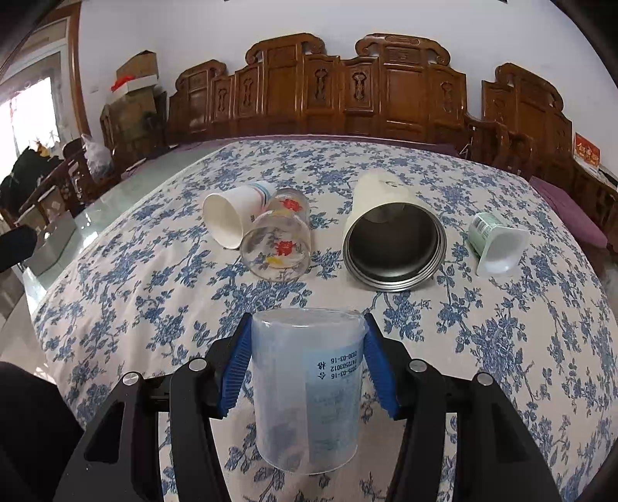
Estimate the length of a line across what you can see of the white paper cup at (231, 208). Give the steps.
True size: about 8.2 cm
Edges: (212, 237), (249, 183)
Size in the image = sqrt((249 - 212)^2 + (237 - 183)^2) = 65 px
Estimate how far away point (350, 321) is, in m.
0.099
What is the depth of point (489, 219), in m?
0.215
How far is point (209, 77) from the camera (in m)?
1.218
